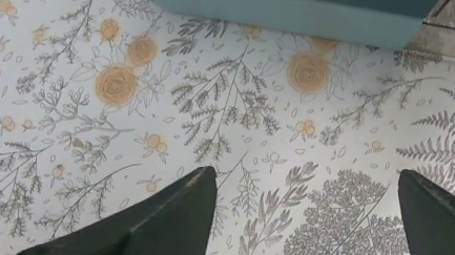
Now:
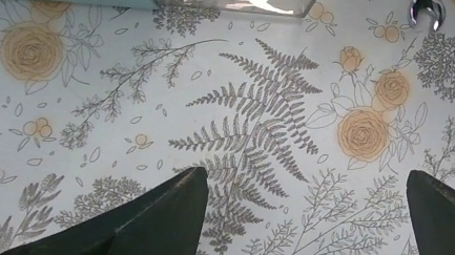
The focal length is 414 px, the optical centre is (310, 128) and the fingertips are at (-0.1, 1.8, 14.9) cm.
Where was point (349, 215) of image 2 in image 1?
out of view
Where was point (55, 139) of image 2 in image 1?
[316, 136]
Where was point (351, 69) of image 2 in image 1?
out of view
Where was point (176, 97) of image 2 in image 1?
[404, 116]
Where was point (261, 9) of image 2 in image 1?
out of view
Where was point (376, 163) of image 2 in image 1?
out of view
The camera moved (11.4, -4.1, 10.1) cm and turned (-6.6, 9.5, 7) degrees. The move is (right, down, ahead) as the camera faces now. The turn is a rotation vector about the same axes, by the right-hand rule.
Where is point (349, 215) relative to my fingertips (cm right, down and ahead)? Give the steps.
Match in image 1: out of view, so can't triangulate
Estimated depth: about 30.9 cm
Right of the camera = (x - centre x) * depth / focal length = (349 - 310) * 30.9 / 414 = 2.9 cm
Down from the camera = (y - centre y) * depth / focal length = (215 - 128) * 30.9 / 414 = 6.5 cm
From the fingertips = (right, down, depth) - fingertips = (2.9, 6.5, 30.9) - (-0.1, 1.8, 14.9) = (3.0, 4.7, 16.0) cm
Would closing now pinch that exact spot? no
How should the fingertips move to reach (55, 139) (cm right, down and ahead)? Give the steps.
Match in image 1: (316, 136)
Lens distortion: small
Without the rotation = (316, 136) rotated by (6.6, -9.5, -7) degrees = (245, 91)
Parallax in x = 245 - 55 = 190 px
Pixels from centre = 245 - 310 = -65 px
Depth = (focal length * move right - pixels from centre * move ahead) / parallax = (414 * 11.4 - (-65) * 10.1) / 190 = (4719.6 - (-656.5)) / 190 = 5376.1 / 190 = 28.3 cm
Right of the camera: about -17.7 cm
Down from the camera: about 0.7 cm
From the fingertips = (right, down, depth) - fingertips = (-17.7, 0.7, 28.3) - (-0.1, 1.8, 14.9) = (-17.6, -1.1, 13.4) cm
Would closing now pinch that exact spot? no
